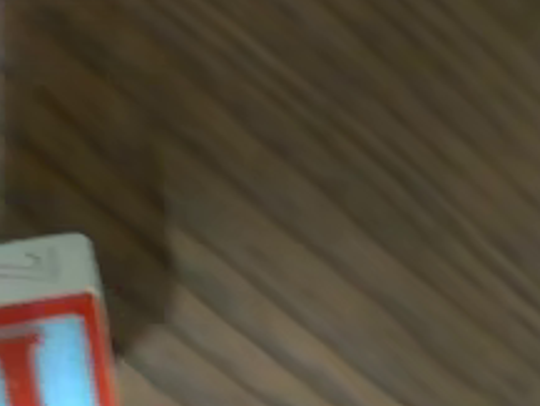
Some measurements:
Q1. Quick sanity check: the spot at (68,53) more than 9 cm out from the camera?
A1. Yep

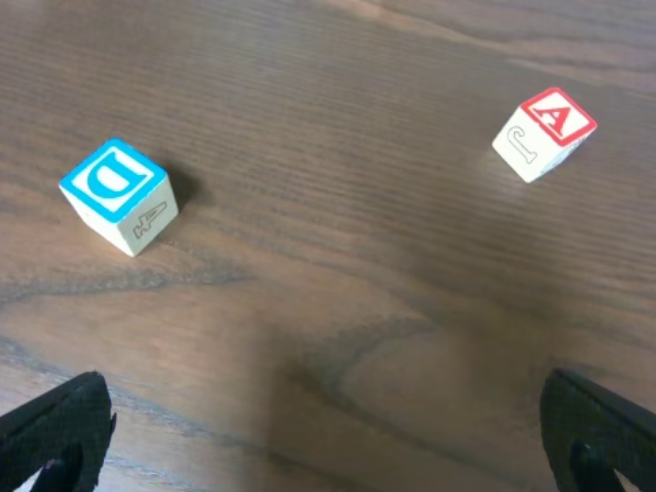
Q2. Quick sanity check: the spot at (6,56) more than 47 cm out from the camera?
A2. Nope

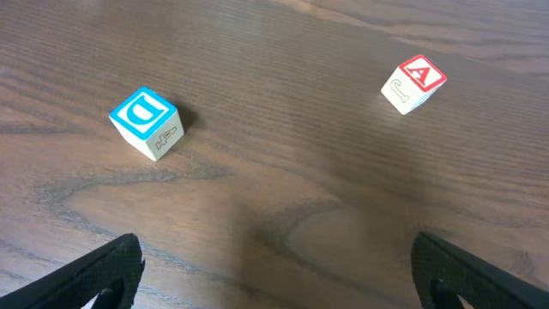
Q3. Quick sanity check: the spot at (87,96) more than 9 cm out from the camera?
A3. Yep

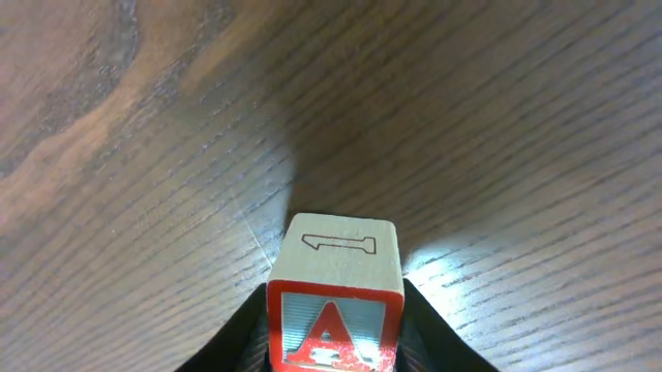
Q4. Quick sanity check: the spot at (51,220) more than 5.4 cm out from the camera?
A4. Yep

